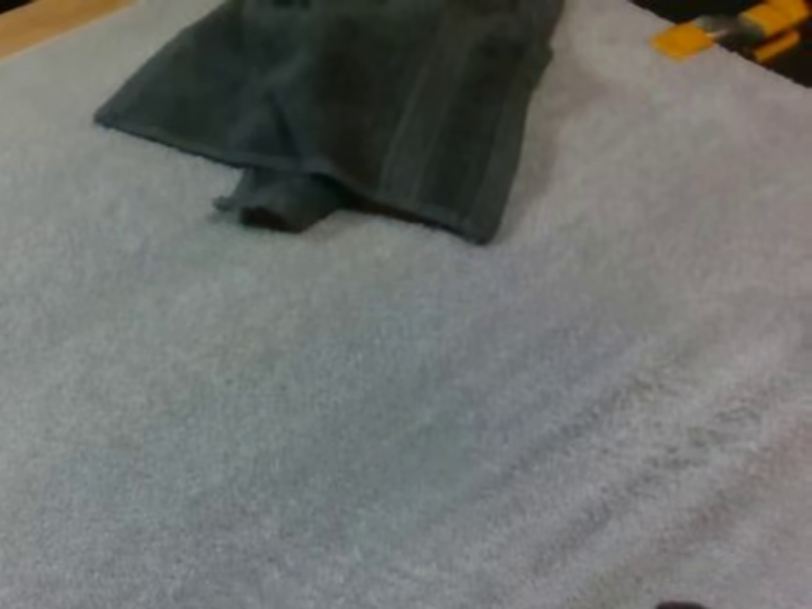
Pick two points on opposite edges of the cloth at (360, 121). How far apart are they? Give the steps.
Physical size ≈ 24.6 cm
Opposite edges: (99, 121), (523, 121)
Size in the image = 523 - 99 = 424 px
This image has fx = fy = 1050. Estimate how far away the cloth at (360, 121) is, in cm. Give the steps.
Distance = focal length * physical size / size in the image = 1050 * 24.6 / 424 = 60.9 cm
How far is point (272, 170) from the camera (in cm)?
57.6
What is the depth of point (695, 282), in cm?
53.9
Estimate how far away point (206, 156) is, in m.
0.60
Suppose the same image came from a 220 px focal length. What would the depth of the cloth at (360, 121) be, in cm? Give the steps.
Distance = focal length * physical size / size in the image = 220 * 24.6 / 424 = 12.8 cm
